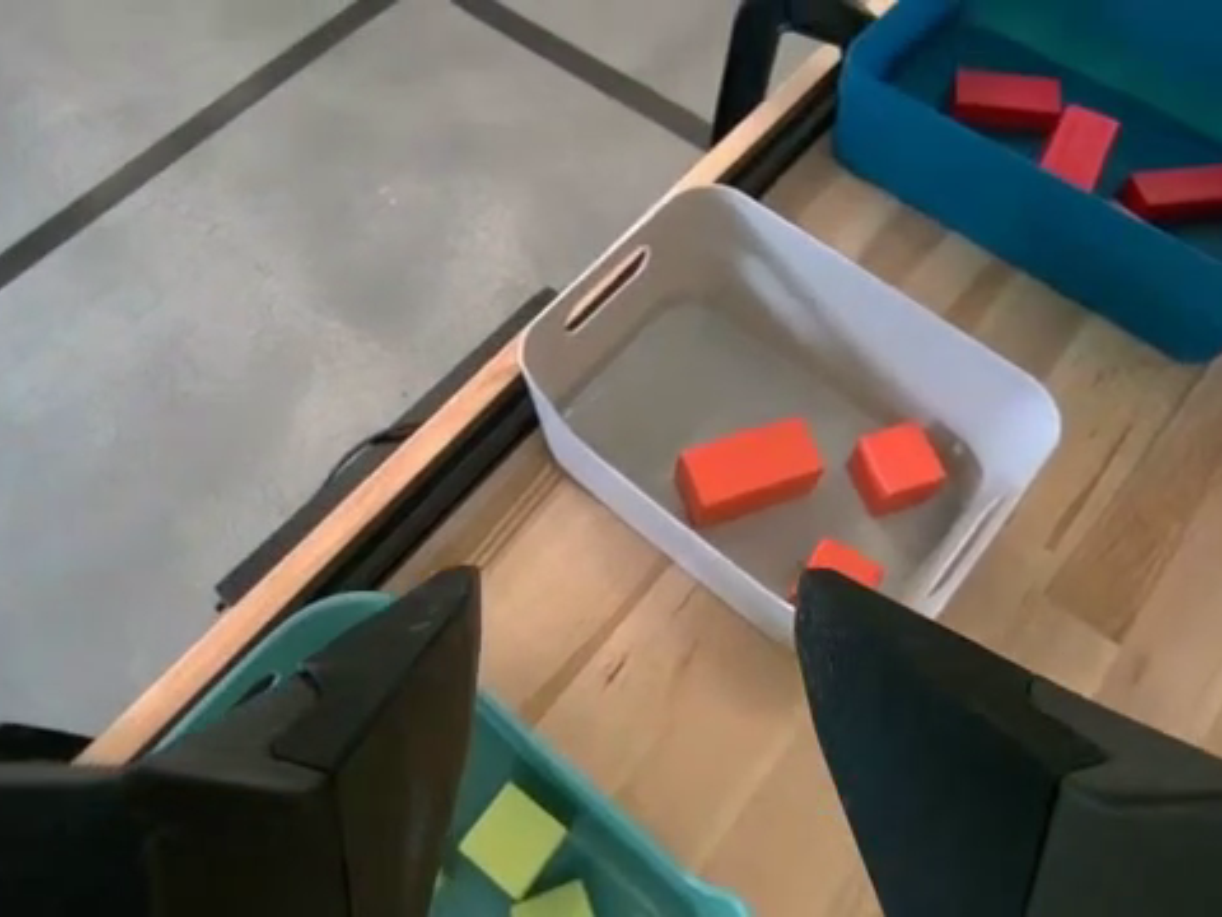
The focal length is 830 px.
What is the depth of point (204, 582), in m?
1.269
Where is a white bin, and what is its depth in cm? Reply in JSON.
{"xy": [721, 329], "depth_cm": 43.1}
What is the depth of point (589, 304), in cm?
38.0
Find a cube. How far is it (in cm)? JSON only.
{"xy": [897, 472], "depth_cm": 36.6}
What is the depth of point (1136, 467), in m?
0.401
